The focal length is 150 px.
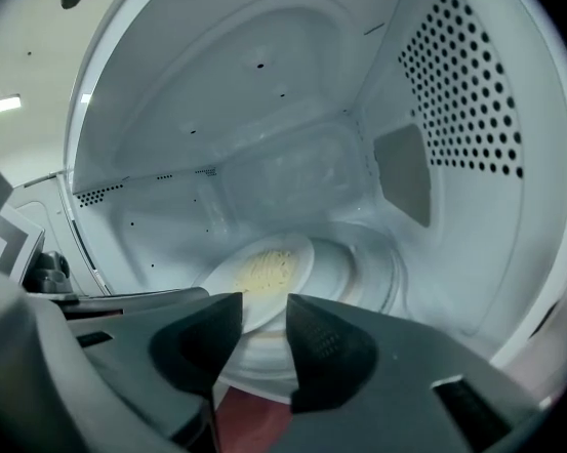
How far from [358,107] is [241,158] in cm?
21.5

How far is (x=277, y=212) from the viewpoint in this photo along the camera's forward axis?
303 millimetres

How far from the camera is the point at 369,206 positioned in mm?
242

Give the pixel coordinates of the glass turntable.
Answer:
(357,266)

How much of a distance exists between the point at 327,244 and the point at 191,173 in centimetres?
26.3

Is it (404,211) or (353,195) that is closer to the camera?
(404,211)

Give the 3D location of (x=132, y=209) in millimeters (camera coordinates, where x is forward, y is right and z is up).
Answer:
(146, -195, 19)

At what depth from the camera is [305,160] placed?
0.250 metres

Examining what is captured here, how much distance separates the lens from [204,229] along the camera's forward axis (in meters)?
0.279

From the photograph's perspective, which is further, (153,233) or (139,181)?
(153,233)

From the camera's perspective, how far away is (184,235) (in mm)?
237

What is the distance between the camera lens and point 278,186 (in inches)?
11.04

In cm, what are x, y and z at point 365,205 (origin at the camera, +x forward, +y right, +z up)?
(24.8, 14.0, 3.4)

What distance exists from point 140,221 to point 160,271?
76 mm

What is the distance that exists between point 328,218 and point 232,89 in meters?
0.243

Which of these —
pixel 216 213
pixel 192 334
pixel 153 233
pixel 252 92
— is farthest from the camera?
pixel 216 213

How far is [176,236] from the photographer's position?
0.223 m

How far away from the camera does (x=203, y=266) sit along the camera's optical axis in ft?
0.798
